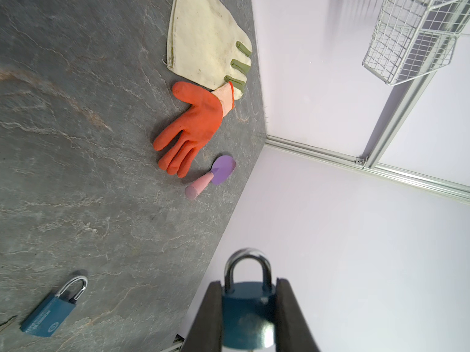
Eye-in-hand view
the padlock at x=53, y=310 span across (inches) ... 1.3
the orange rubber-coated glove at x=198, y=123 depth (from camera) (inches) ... 14.4
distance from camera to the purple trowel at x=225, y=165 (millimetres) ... 532
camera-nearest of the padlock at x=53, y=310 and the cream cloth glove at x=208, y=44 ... padlock
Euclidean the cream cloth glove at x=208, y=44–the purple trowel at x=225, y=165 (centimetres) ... 25.8
